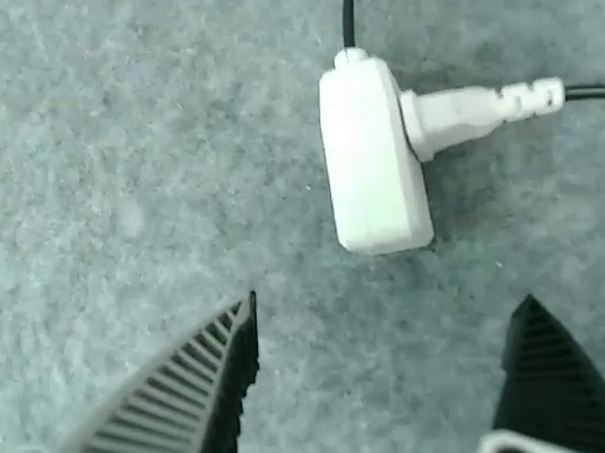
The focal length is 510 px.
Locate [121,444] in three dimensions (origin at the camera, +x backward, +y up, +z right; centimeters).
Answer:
(-8.0, -3.4, -2.8)

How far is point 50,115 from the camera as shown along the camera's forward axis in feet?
0.616

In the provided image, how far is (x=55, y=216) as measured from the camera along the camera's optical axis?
0.604 feet

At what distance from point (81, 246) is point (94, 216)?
12mm

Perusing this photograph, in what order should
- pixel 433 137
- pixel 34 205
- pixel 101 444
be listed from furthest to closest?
pixel 34 205 → pixel 433 137 → pixel 101 444

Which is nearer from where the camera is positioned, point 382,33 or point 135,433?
point 135,433

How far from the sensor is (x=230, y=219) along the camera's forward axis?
6.36 inches

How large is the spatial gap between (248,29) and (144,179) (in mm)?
60

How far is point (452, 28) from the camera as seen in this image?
0.141 meters

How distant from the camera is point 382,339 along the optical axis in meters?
0.144

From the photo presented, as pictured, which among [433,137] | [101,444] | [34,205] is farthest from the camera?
[34,205]

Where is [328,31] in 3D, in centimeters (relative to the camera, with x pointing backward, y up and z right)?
(-15.4, 5.9, 0.8)

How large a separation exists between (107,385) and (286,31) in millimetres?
130

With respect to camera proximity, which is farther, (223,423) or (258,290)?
(258,290)

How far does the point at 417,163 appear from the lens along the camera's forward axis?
0.424 ft

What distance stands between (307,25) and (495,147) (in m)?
0.068

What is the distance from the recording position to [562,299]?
0.130m

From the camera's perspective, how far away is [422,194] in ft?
0.414

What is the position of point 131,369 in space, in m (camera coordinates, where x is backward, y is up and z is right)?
(-0.170, -0.047, -0.056)

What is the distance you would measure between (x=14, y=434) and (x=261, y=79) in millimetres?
153

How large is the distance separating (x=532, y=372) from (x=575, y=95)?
0.075 m

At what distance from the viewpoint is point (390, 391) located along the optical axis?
0.143m

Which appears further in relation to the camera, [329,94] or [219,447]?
[329,94]
